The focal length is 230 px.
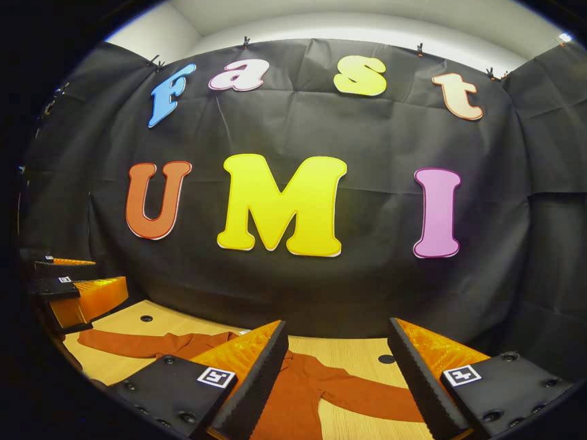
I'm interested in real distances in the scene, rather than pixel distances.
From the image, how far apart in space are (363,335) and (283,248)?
44.1cm

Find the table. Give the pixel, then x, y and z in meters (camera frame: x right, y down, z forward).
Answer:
(358, 356), at (0.175, 0.477, 0.537)

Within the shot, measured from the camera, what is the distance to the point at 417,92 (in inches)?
24.87

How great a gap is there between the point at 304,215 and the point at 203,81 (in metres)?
0.723

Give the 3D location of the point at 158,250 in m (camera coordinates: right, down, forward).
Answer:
(-0.450, 0.105, 0.624)

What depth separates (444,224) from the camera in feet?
1.821

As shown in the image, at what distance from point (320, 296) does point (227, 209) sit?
0.411 m

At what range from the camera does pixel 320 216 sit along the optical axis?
60.7 centimetres

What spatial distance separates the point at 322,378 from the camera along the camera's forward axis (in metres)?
0.435

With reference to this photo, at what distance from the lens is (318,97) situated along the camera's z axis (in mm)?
664

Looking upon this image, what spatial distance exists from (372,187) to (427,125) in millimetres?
360

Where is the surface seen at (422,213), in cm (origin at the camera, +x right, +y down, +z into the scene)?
(37.6, -2.5, 57.0)

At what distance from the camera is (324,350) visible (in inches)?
22.89

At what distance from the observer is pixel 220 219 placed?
2.156 ft

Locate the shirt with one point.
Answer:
(293, 410)

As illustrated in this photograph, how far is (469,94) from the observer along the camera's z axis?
1.871ft
